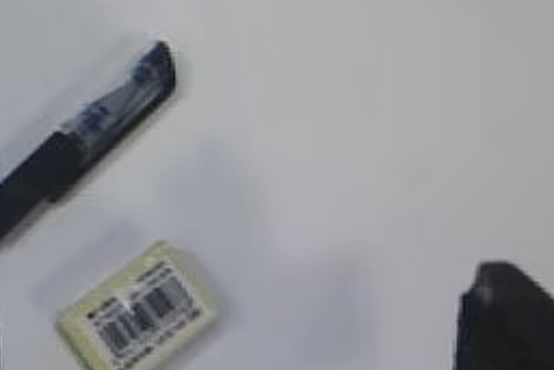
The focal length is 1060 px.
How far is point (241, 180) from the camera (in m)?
0.277
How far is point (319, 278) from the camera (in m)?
0.269
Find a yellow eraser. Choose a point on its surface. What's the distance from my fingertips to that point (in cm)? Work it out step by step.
Where the fingertips would meet: pixel (222, 296), depth ≈ 12.1 cm
Yellow eraser: pixel (154, 308), depth ≈ 24.5 cm
Ahead = object depth - fingertip depth = 24.5 - 12.1 = 12.4 cm
Right of the fingertips ≈ -1.7 cm
Down from the fingertips ≈ 2.9 cm
Total distance = √(ahead² + right² + down²) = √(12.4² + (-1.7)² + 2.9²) = 12.8 cm
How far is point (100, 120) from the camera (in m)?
0.269
